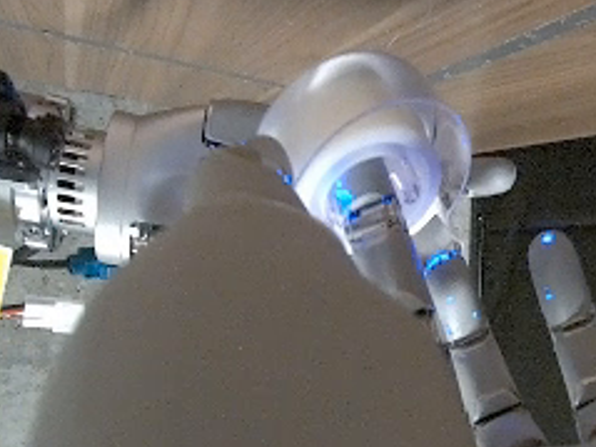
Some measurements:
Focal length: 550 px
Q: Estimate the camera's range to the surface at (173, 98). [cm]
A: 69.8cm
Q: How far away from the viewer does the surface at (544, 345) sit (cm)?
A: 70.0cm
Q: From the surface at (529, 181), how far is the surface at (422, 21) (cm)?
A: 47.5cm
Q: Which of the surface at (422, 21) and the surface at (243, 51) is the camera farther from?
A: the surface at (243, 51)
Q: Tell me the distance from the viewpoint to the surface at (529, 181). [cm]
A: 77.2cm
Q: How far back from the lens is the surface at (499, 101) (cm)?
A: 52.4cm
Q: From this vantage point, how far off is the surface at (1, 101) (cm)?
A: 22.5cm
